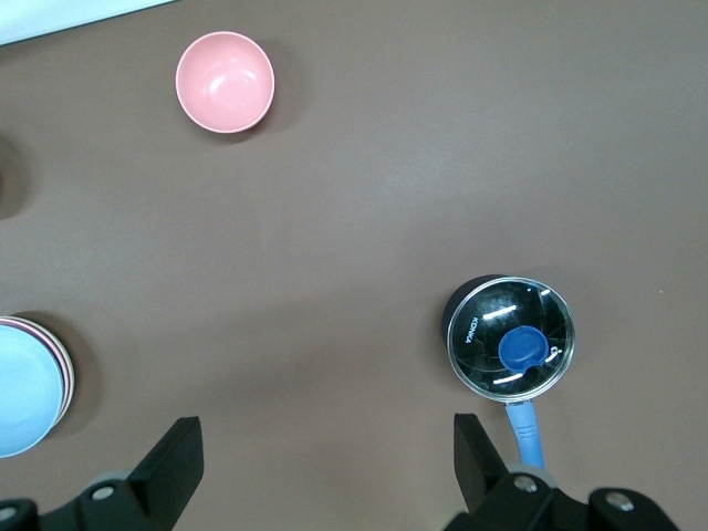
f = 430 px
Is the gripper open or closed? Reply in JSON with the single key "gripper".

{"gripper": "open"}

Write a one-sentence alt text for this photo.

A pink bowl, a stack of plates and a small lidded pan with a blue handle sit on a plain grey surface below a black gripper.

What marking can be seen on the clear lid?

White lettering

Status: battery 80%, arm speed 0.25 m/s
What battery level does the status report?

80%

The blue plate at (x=22, y=382) is how far from the camera? (in inches)

25.3 inches

